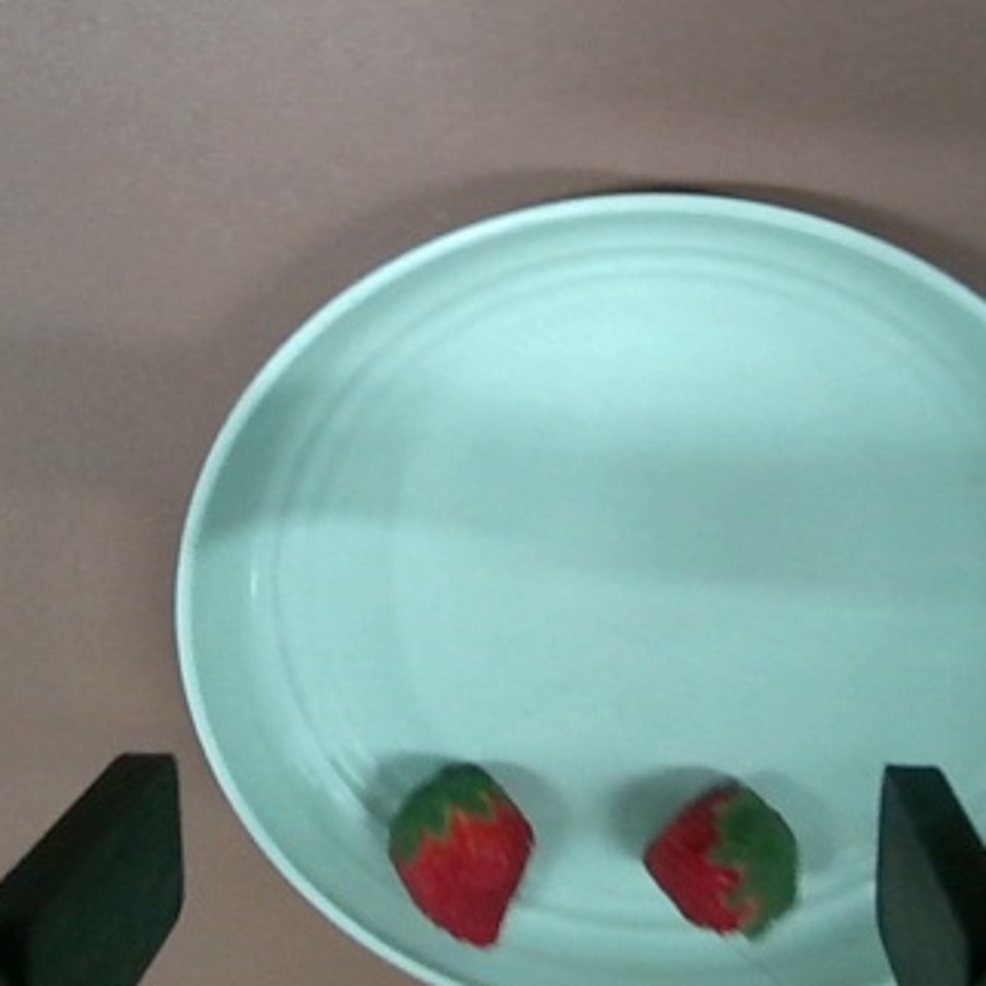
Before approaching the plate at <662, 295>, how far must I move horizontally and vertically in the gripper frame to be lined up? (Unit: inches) 0.8 inches right and 2.9 inches up
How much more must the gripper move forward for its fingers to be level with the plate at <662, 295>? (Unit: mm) 80 millimeters
